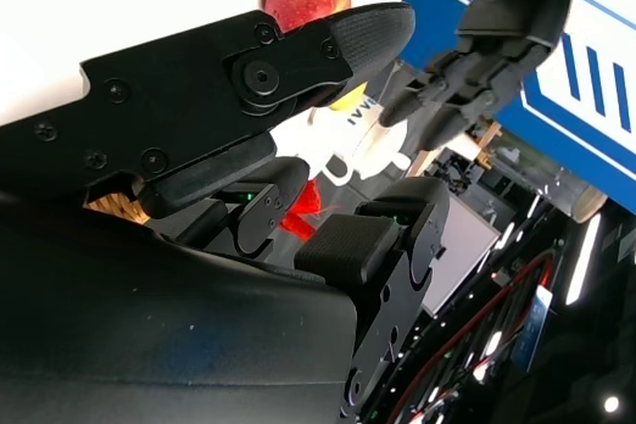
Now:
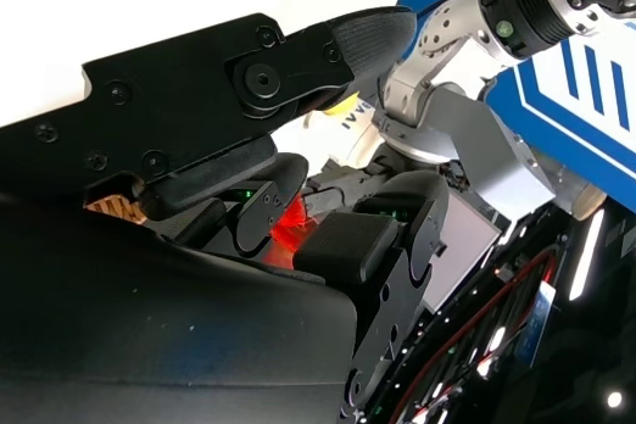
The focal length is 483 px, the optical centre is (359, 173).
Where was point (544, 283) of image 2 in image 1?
[540, 287]
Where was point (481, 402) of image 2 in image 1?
[477, 407]
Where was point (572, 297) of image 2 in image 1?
[568, 302]
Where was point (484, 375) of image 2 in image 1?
[480, 380]
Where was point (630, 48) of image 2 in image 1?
[632, 49]
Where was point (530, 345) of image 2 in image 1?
[527, 349]
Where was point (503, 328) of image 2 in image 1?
[500, 332]
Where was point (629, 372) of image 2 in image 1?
[625, 376]
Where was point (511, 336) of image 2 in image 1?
[507, 341]
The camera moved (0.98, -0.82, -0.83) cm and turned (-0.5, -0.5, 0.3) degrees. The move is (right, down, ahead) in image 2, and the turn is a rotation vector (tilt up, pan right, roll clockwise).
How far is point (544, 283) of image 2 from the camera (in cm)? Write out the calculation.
Match in image 1: (540, 287)
Lens distortion: small
With the camera's turn undone = (540, 287) rotated by (0.5, 0.5, -0.3) degrees = (545, 282)
Parallax in x = 545 − 544 = 1 px, too small to triangulate
Depth by eye ≈ 492.0 cm
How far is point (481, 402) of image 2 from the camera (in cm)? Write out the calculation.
Match in image 1: (477, 407)
Lens distortion: small
With the camera's turn undone = (477, 407) rotated by (0.5, 0.5, -0.3) degrees = (482, 402)
Parallax in x = 482 − 481 = 1 px, too small to triangulate
Depth by eye ≈ 488.3 cm
